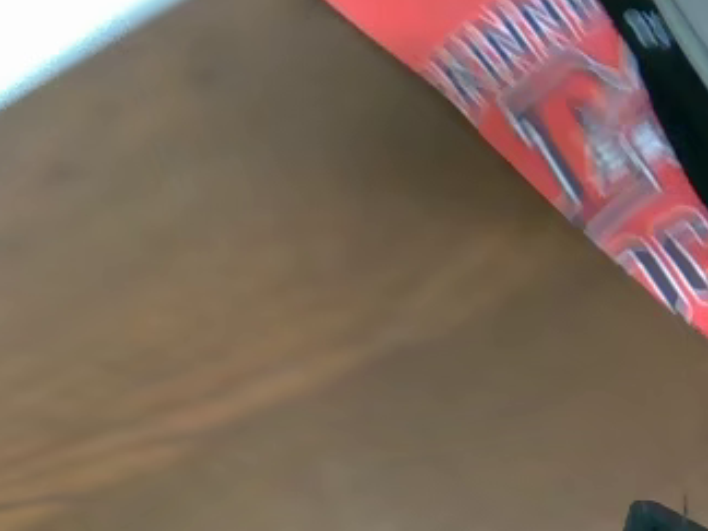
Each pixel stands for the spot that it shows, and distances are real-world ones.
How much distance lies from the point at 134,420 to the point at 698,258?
1.139ft

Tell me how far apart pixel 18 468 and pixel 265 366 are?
0.629 ft

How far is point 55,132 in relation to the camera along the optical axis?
0.55 metres

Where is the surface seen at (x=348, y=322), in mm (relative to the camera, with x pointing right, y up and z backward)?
(-5, -36, -445)

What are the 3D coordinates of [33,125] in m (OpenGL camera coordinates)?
(-0.263, 0.115, -0.560)

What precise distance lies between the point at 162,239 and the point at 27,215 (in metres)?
0.13

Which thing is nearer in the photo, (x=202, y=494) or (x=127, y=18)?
(x=202, y=494)

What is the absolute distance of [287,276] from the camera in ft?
1.52

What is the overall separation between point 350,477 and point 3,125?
0.41m

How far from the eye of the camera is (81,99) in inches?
21.92

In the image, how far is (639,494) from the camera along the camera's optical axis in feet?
1.24

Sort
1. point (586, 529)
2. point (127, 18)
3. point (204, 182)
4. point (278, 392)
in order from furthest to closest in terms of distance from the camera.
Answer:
point (127, 18) → point (204, 182) → point (278, 392) → point (586, 529)

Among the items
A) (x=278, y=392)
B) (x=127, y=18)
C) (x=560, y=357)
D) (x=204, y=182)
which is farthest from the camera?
(x=127, y=18)

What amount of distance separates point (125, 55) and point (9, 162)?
12.9 cm

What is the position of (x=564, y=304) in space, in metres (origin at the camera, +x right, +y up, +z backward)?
(0.118, -0.023, -0.420)

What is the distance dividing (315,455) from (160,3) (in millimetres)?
375

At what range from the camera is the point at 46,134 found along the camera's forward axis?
55.4cm

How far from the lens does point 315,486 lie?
0.41 m

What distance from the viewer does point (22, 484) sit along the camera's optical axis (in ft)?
1.49

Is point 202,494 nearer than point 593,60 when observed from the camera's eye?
Yes

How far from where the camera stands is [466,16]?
19.18 inches

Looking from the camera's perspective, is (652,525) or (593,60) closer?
(652,525)

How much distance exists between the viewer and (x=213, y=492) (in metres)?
0.42
